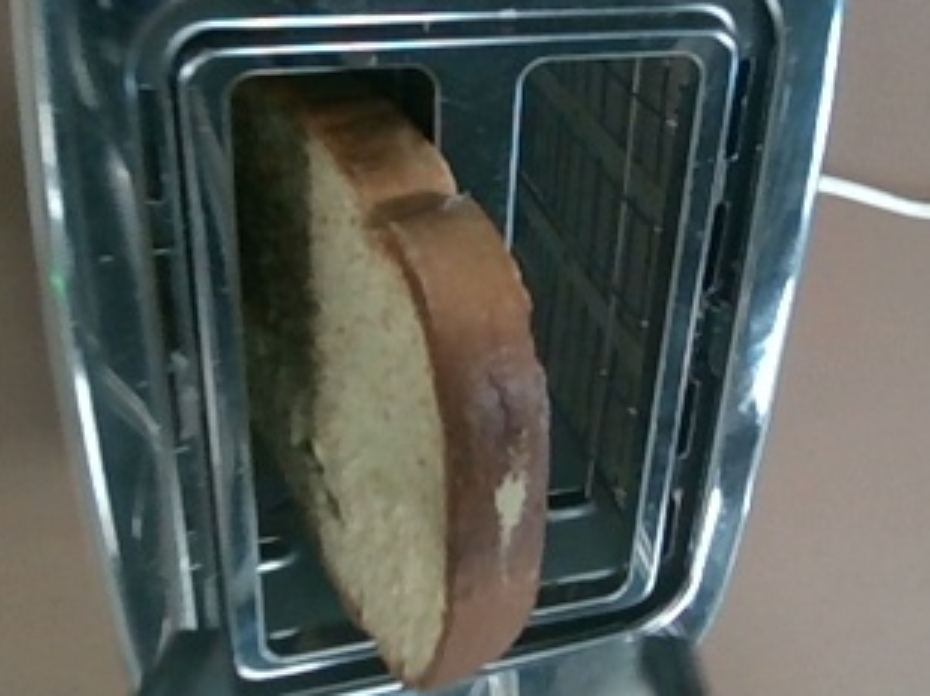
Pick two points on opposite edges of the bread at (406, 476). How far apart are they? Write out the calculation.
Actual size ≈ 11.1 cm
Opposite edges: (366, 89), (429, 689)
Size in pixels = √((429 - 366)² + (689 - 89)²) = 603 px
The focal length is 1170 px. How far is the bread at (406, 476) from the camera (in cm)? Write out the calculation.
Distance = focal length · actual size / size in pixels = 1170 · 11.1 / 603 = 21.5 cm
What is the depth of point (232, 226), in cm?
21.1
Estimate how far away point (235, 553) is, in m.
0.244
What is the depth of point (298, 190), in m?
0.214
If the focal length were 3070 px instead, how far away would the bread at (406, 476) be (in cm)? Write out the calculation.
Distance = focal length · actual size / size in pixels = 3070 · 11.1 / 603 = 56.5 cm
